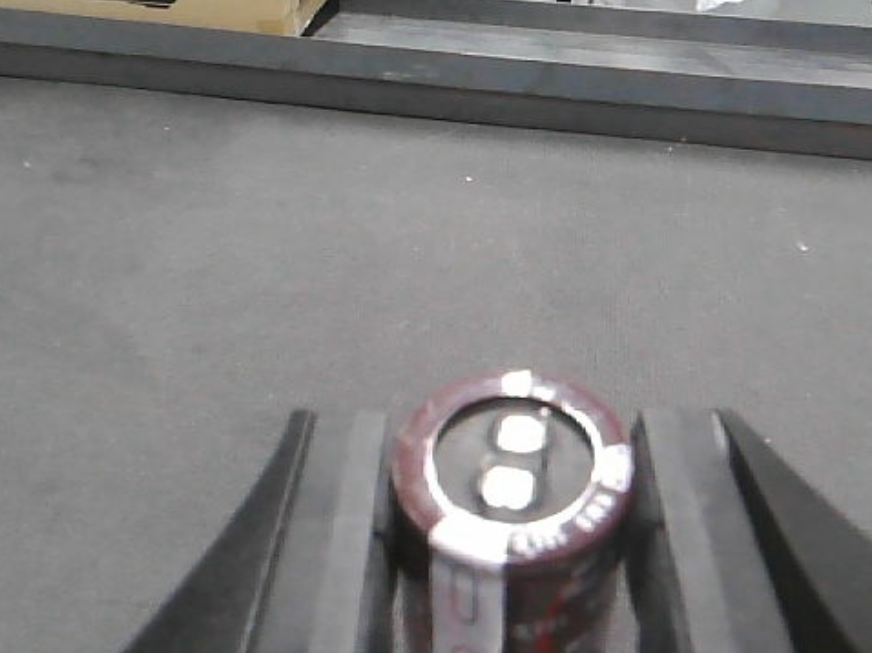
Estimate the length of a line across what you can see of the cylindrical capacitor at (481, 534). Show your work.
Real size ≈ 2.3 cm
Edges: (400, 534), (619, 534)
Size in the image = 619 − 400 = 219 px
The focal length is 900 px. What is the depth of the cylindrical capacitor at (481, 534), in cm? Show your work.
Distance = focal length × real size / size in the image = 900 × 2.3 / 219 = 9.5 cm
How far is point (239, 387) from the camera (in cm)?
60.2
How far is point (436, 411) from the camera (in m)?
0.11
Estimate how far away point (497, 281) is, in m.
0.71
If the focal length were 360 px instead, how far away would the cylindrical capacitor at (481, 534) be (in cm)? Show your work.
Distance = focal length × real size / size in the image = 360 × 2.3 / 219 = 3.8 cm
